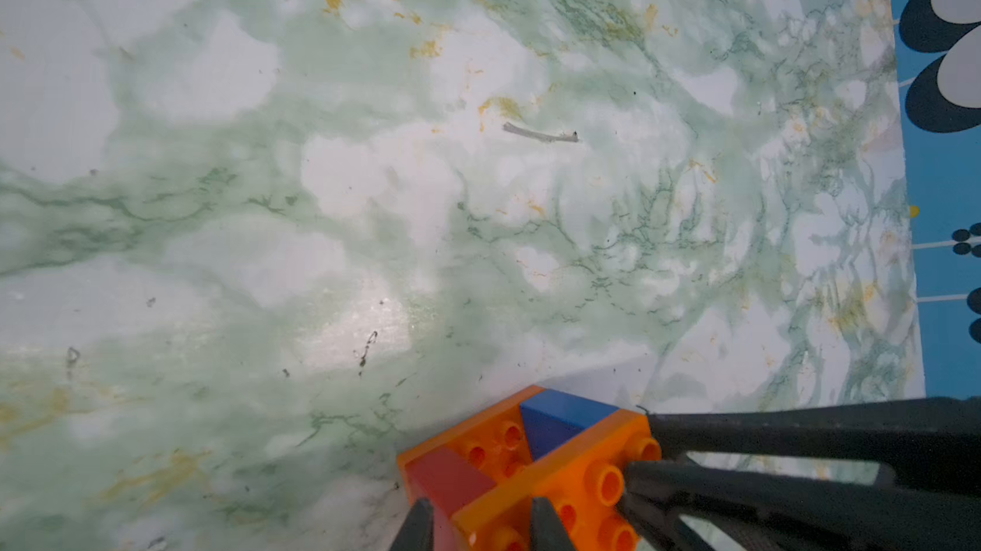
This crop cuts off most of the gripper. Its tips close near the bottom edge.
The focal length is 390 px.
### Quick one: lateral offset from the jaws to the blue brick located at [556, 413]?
right 30 mm

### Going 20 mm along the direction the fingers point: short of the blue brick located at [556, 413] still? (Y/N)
Y

